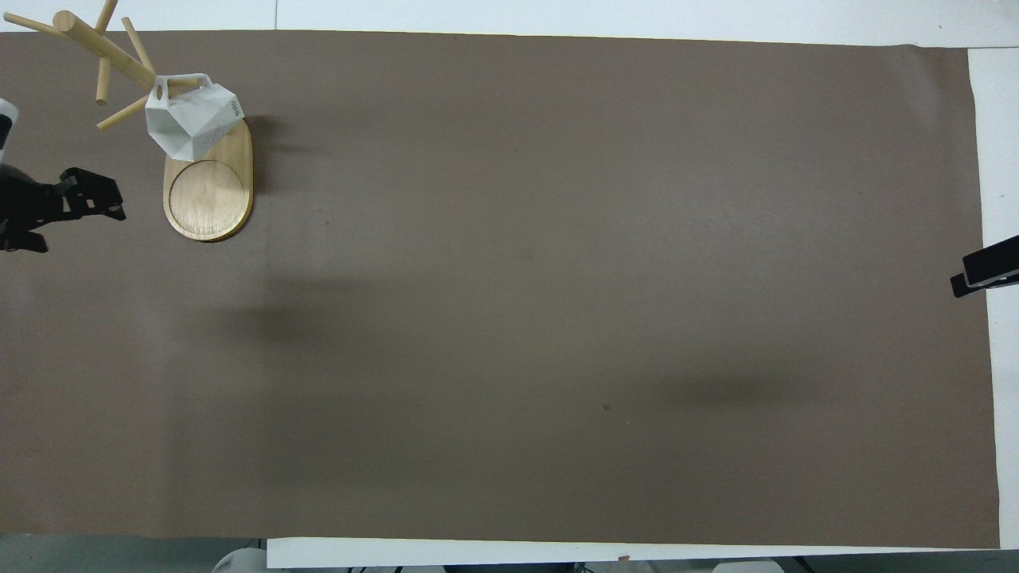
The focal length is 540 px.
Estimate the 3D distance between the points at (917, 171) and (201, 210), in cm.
113.9
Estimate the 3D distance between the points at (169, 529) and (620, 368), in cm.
71.6
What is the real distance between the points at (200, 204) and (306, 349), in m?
0.282
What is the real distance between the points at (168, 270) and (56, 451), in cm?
31.5
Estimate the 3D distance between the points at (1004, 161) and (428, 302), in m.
0.952
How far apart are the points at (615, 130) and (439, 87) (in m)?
0.294
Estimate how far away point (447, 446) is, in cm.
83.1
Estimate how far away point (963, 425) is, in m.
0.842
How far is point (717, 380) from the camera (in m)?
0.843
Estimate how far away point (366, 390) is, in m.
0.838
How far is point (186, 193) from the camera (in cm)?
84.9
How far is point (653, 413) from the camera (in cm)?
83.9
